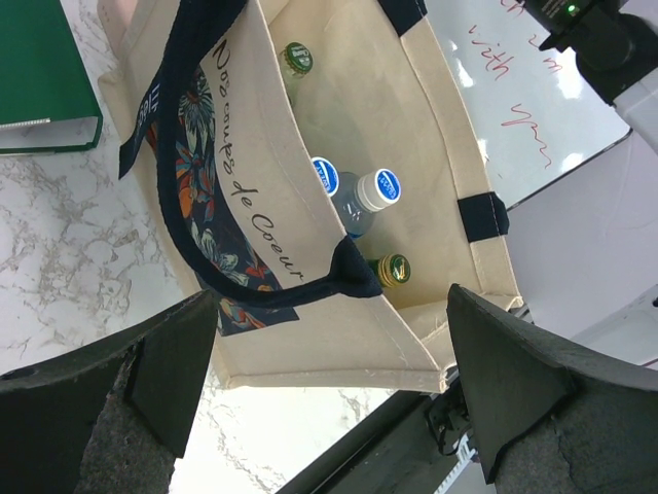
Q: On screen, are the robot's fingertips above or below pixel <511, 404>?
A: above
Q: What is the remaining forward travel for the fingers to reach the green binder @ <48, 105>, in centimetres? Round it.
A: 20 cm
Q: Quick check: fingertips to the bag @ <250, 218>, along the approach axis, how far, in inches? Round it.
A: 4 in
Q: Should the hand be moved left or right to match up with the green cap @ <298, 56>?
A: left
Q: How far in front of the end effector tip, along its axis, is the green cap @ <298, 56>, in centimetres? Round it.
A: 27 cm
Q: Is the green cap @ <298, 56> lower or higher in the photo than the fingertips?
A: higher
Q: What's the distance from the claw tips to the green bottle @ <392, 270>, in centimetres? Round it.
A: 19 cm
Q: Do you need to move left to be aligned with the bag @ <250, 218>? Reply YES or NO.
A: YES
